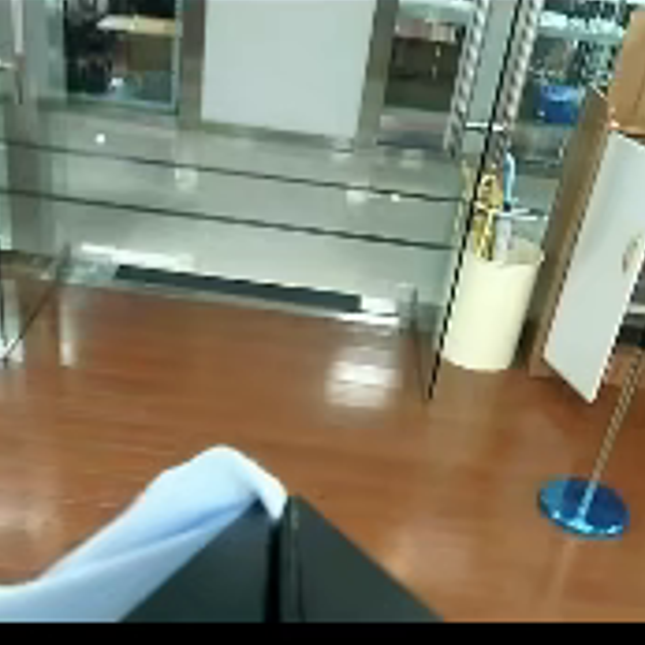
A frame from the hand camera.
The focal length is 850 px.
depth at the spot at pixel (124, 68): 252.3 centimetres
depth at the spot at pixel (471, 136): 259.7 centimetres
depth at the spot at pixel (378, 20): 245.8 centimetres
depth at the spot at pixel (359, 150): 264.2 centimetres
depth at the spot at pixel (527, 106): 259.0 centimetres
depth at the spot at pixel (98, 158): 264.8 centimetres
